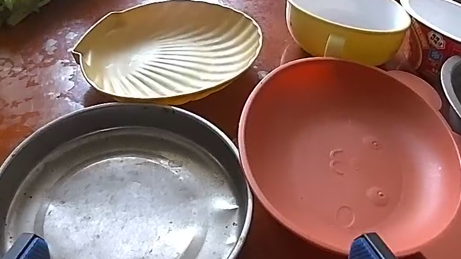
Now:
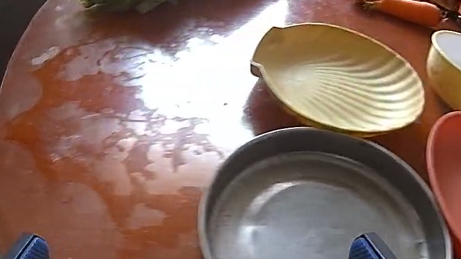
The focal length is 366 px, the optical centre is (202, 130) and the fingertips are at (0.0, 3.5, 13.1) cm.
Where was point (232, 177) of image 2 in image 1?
[33, 164]
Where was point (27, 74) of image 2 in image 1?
out of view
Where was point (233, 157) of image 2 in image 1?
[25, 145]
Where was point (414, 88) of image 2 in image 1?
[255, 45]
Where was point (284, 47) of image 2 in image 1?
[125, 31]
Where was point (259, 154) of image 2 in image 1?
[60, 137]
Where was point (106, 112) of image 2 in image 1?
out of view
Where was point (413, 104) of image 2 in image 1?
[247, 61]
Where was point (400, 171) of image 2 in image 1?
[206, 133]
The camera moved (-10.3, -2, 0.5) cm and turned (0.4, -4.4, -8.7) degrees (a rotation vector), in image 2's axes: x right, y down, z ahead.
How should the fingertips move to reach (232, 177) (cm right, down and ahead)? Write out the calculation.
Match in image 1: (33, 164)
Lens distortion: too large to triangulate
Estimated depth ≈ 20.4 cm
Right of the camera = (x - centre x) × depth / focal length = (232 - 202) × 20.4 / 366 = 1.7 cm
Down from the camera = (y - centre y) × depth / focal length = (177 - 130) × 20.4 / 366 = 2.6 cm
From the fingertips = (right, down, depth) - fingertips = (1.7, 2.6, 20.4) - (0.0, 3.5, 13.1) = (1.7, -0.9, 7.3) cm
Is that point where the fingertips would close? no
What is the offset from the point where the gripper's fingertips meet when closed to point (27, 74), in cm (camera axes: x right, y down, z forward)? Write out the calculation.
Match in image 1: out of view, so can't triangulate
Estimated depth ≈ 28.9 cm
Right of the camera ≈ -15.2 cm
Down from the camera ≈ -4.9 cm
From the fingertips = (right, down, depth) - fingertips = (-15.2, -4.9, 28.9) - (0.0, 3.5, 13.1) = (-15.2, -8.4, 15.8) cm
Is that point where the fingertips would close? no
